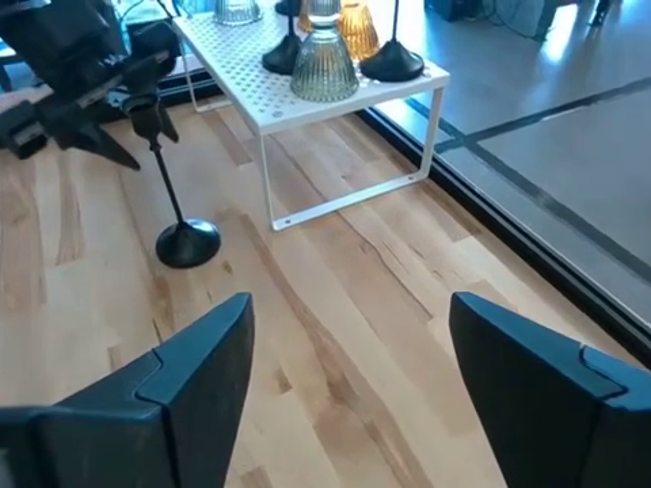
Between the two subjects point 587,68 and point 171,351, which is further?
point 587,68

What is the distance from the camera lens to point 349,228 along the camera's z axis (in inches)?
19.58

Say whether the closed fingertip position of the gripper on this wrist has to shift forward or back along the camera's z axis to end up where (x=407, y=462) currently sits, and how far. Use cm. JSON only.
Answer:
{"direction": "forward", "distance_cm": 21.2}

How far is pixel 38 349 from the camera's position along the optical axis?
389 mm

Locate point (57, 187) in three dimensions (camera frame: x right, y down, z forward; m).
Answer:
(-0.341, -0.072, 0.553)

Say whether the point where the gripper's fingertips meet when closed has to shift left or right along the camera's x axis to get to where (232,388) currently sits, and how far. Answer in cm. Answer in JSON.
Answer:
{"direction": "left", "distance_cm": 2.7}

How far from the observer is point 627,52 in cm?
284.8

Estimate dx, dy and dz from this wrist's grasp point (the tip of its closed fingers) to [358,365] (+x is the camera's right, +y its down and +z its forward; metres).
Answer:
(0.019, 0.086, 0.268)

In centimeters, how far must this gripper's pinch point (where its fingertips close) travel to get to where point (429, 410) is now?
27.5

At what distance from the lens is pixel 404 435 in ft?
1.099

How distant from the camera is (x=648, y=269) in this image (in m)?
1.566

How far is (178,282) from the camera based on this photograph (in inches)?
17.41

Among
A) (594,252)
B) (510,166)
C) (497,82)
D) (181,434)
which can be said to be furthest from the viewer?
(497,82)

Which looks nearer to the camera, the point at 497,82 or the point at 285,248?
the point at 285,248

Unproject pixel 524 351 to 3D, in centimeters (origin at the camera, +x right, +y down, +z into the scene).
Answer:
(3.4, 1.9, 7.6)

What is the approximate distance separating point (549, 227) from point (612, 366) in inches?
72.98

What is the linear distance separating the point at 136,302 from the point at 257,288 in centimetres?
11.7

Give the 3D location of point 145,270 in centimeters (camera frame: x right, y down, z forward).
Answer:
(-18.6, 2.7, 45.4)

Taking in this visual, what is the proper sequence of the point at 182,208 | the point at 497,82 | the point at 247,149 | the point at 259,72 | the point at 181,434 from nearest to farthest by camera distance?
the point at 181,434
the point at 259,72
the point at 182,208
the point at 247,149
the point at 497,82

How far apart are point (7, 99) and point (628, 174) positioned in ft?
7.365

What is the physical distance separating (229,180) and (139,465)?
1.742ft

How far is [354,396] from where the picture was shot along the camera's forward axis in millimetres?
358

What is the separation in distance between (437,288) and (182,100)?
513 millimetres

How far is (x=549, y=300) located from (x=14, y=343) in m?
0.500

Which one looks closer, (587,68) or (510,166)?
(510,166)

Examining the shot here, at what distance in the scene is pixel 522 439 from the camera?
78mm

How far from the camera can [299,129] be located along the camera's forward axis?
2.120ft
